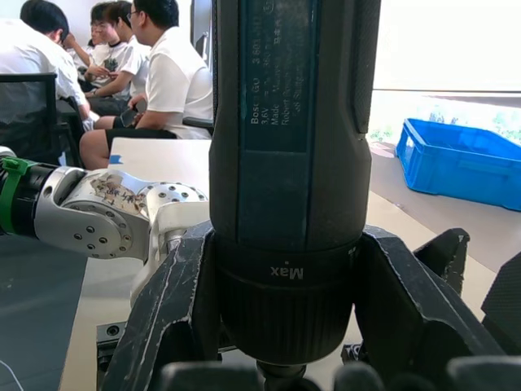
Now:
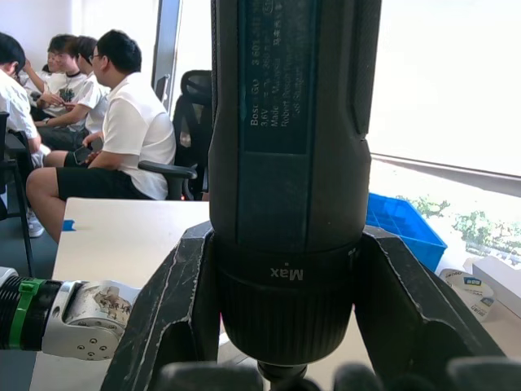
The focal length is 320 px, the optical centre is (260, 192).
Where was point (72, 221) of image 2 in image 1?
[119, 156]
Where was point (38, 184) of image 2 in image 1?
[90, 145]
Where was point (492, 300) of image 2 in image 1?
out of view
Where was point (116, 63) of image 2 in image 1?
[154, 18]
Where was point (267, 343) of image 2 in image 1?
on the gripper
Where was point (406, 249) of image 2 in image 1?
on the gripper
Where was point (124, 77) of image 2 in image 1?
[163, 33]
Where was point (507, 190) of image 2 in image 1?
out of view
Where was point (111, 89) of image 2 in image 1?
[151, 47]
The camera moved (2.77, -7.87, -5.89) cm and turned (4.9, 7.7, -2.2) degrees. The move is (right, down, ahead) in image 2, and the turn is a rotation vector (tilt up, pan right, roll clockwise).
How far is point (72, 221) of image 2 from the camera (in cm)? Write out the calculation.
Match in image 1: (119, 156)
Lens distortion: small
With the camera's turn undone = (119, 156) rotated by (-4.9, -7.7, 2.2) degrees = (66, 175)
Parallax in y = 175 - 221 = -46 px
Pixels from centre = 175 - 192 = -17 px
Depth = (focal length · move down - pixels from centre · move ahead) / parallax = (320 · (-7.87) - (-17) · (-5.89)) / (-46) = (-2518.4 - 100.13) / (-46) = -2618.53 / (-46) = 56.9 cm
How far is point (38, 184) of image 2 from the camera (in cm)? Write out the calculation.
Match in image 1: (90, 145)
Lens distortion: small
With the camera's turn undone = (90, 145) rotated by (-4.9, -7.7, 2.2) degrees = (34, 162)
Parallax in y = 162 - 184 = -22 px
Pixels from centre = 162 - 192 = -30 px
Depth = (focal length · move down - pixels from centre · move ahead) / parallax = (320 · (-7.87) - (-30) · (-5.89)) / (-22) = (-2518.4 - 176.7) / (-22) = -2695.1 / (-22) = 122.5 cm
